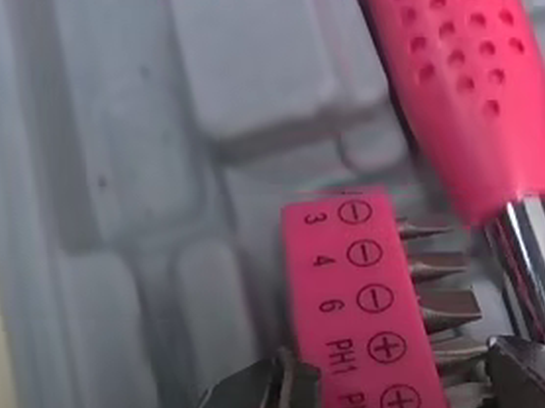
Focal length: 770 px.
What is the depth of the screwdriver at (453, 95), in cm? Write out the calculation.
Actual span ≈ 2.0 cm
Edges: (405, 111), (543, 67)
Span in pixels = √((543 − 405)² + (111 − 67)²) = 145 px
Depth = focal length × actual span / span in pixels = 770 × 2.0 / 145 = 10.6 cm
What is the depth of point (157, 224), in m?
0.113
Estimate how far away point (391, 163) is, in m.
0.114
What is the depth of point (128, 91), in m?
0.119
